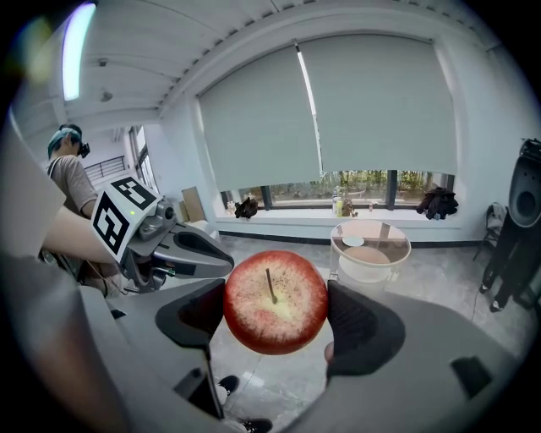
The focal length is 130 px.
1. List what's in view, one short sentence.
An apple in gripper jaws, a round table, windows with blinds, a chair, a person in a headset, and a second gripper with a black-and-white marker.
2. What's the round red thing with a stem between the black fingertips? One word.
Apple
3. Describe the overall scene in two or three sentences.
A gripper is holding a piece of fruit up in front of the camera in a bright room with white walls and a grey tiled floor. Behind it are a small round table and wide windows with the blinds mostly down. A person wearing a headset is on the left, near another gripper.
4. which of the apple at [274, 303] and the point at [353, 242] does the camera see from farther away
The point at [353, 242].
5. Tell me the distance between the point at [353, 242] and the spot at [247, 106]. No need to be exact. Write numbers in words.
Two hundred six centimetres.
